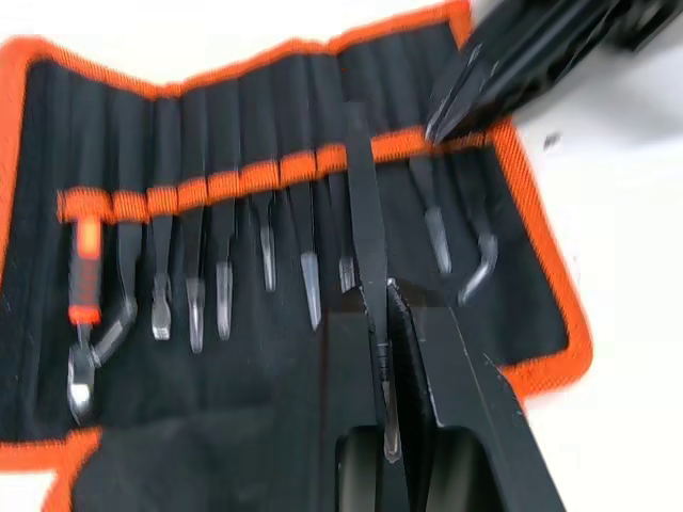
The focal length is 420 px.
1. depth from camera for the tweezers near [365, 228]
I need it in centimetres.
11
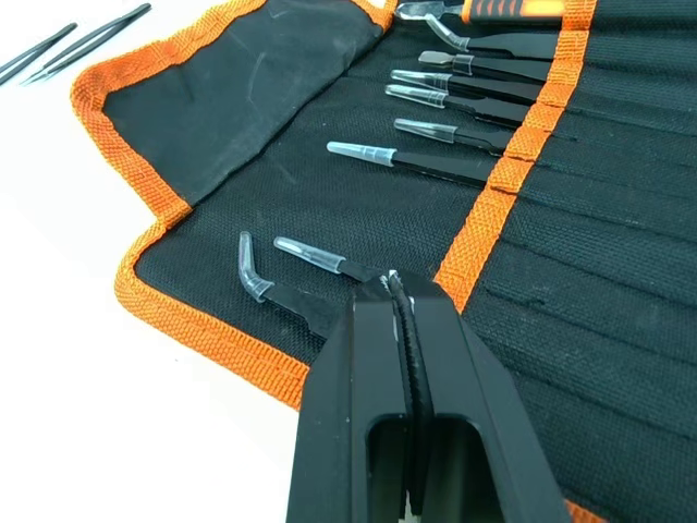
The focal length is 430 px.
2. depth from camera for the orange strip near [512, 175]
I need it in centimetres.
12
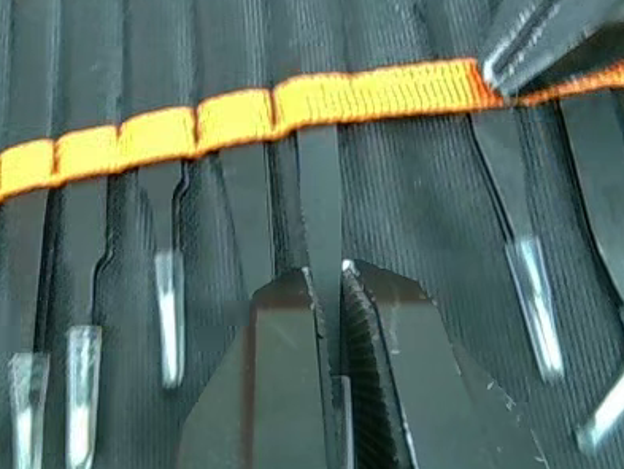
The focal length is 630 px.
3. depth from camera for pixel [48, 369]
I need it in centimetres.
11
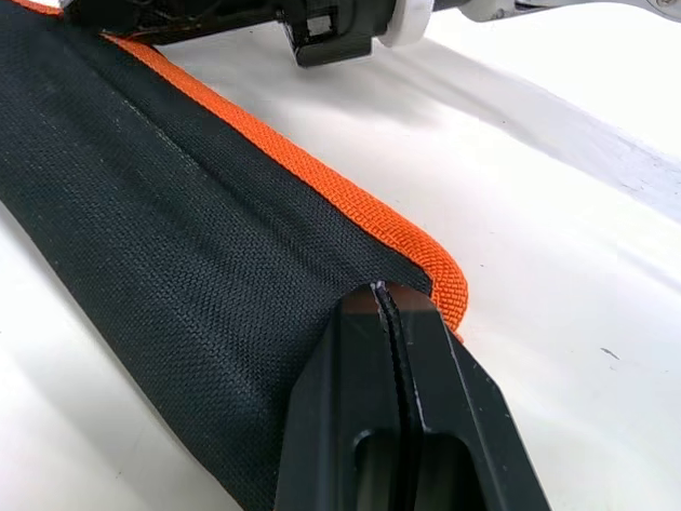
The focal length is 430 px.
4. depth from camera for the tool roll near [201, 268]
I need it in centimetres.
9
